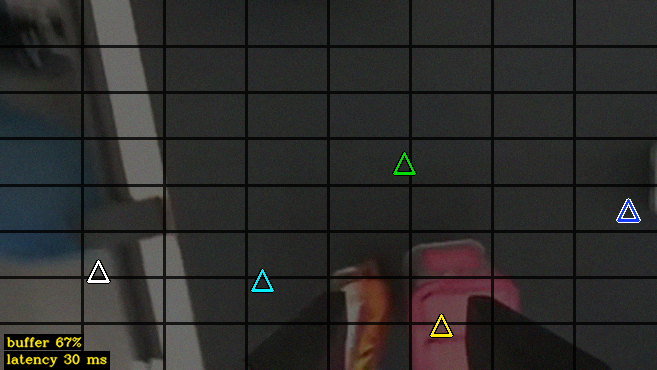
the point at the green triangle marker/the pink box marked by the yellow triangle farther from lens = point at the green triangle marker
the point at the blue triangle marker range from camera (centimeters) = 32.0
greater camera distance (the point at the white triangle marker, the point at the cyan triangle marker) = point at the white triangle marker
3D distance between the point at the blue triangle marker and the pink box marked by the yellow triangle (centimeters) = 14.7
